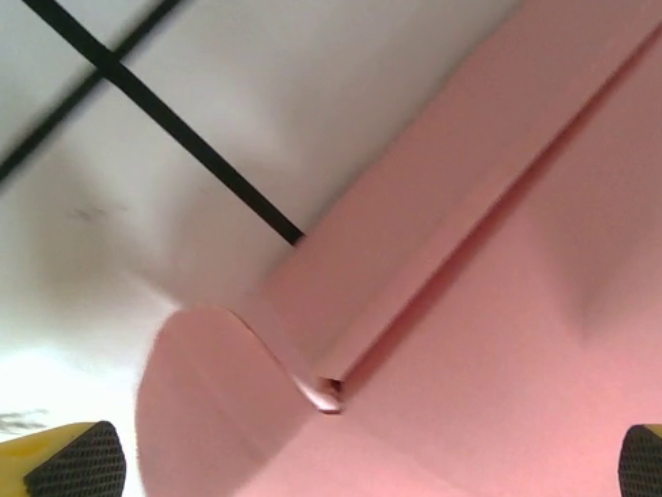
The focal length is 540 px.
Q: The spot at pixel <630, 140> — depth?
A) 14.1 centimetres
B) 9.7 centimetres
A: B
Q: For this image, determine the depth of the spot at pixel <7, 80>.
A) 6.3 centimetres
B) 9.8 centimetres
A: B
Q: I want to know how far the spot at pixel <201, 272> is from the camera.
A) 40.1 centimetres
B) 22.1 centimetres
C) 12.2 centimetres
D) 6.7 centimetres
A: C
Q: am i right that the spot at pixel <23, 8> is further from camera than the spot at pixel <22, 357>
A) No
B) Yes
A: A
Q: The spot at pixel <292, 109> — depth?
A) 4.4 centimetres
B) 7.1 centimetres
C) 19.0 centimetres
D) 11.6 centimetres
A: D
